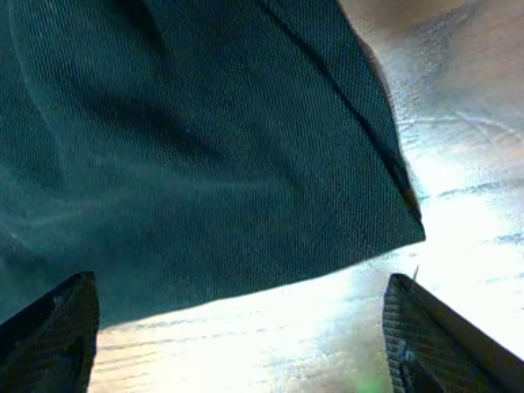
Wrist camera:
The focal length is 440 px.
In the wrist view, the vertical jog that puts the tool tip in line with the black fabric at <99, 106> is 2.3 cm up.
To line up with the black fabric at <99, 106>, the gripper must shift left.
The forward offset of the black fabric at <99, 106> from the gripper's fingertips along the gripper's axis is 6.7 cm.
